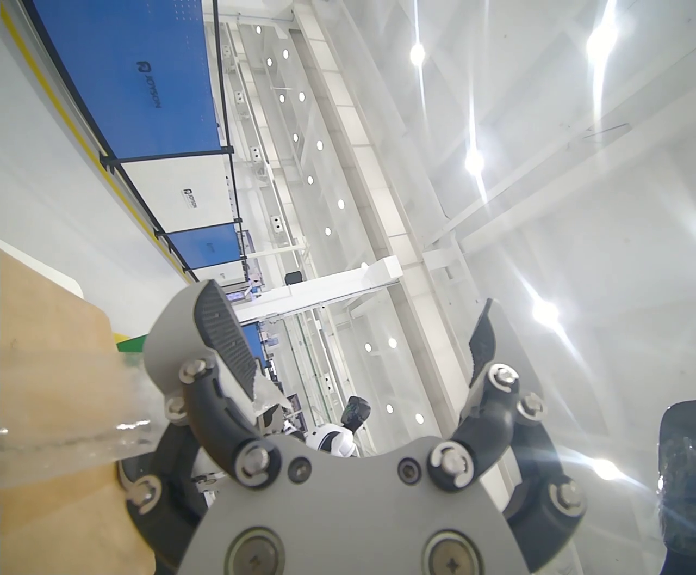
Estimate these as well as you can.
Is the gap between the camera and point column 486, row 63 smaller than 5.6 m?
Yes
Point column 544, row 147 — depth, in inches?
138.2 in
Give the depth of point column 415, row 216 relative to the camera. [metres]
5.606 m
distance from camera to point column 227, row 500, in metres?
0.055 m
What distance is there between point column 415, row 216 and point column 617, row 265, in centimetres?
346.0 cm
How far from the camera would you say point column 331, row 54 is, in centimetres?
621.3 cm
